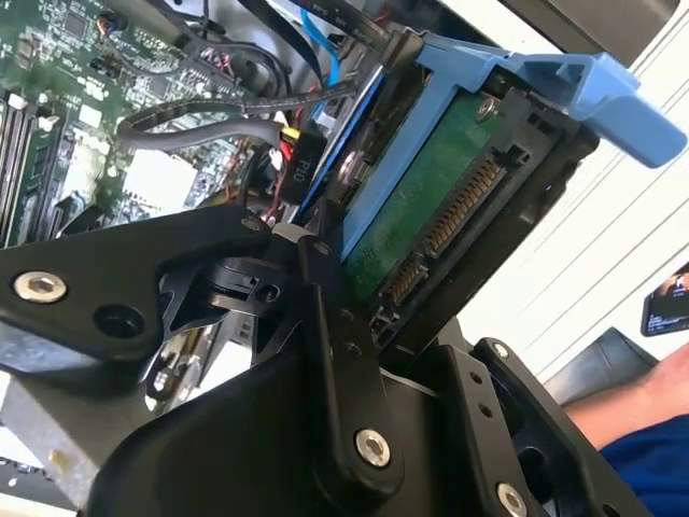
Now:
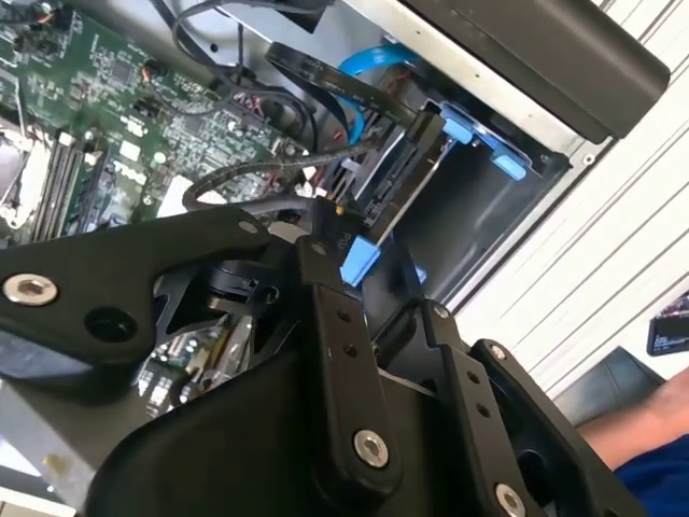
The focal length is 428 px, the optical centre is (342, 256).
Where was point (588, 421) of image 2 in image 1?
[580, 399]
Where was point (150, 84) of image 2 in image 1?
[108, 40]
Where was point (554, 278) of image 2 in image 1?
[548, 253]
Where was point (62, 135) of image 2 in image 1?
[12, 96]
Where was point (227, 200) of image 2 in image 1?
[198, 171]
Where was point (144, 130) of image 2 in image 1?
[105, 93]
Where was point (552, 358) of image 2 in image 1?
[545, 337]
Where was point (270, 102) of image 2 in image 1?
[242, 61]
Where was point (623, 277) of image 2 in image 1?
[619, 251]
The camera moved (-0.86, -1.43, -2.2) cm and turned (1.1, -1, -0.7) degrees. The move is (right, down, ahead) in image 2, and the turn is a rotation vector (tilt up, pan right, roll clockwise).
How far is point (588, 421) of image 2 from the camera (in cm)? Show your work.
In image 1: (580, 399)
Lens distortion: small
Corrected for the turn = (580, 399) rotated by (-1.1, 1, 0.7) degrees = (590, 413)
Parallax in y = 413 - 421 = -8 px, too small to triangulate
Depth by eye ~ 71.2 cm
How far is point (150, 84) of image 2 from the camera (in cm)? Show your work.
In image 1: (108, 40)
Lens distortion: small
Corrected for the turn = (108, 40) rotated by (-1.1, 1, 0.7) degrees = (122, 49)
Parallax in y = 49 - 84 = -35 px
Pixels from centre = 49 - 256 = -207 px
Depth = (focal length * move down - pixels from centre * move ahead) / parallax = (428 * (-1.43) - (-207) * (-2.2)) / (-35) = (-612.04 - 455.4) / (-35) = -1067.44 / (-35) = 30.5 cm
